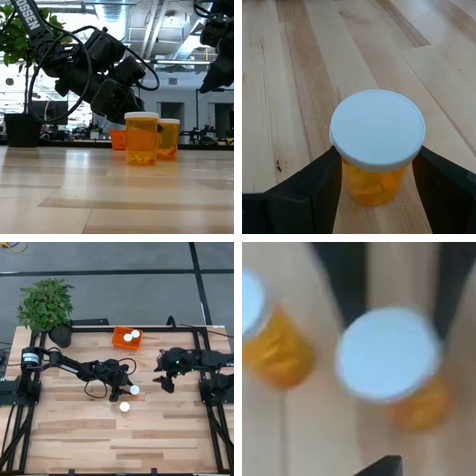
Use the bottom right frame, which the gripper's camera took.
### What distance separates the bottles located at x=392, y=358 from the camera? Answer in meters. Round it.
0.21 m.

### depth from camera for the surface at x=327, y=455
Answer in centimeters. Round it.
27 cm or so.

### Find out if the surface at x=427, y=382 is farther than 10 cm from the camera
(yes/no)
yes

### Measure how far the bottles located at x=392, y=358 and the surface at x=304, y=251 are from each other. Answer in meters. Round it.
Best guess: 0.17 m.

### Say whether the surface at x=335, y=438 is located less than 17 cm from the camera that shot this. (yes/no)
no

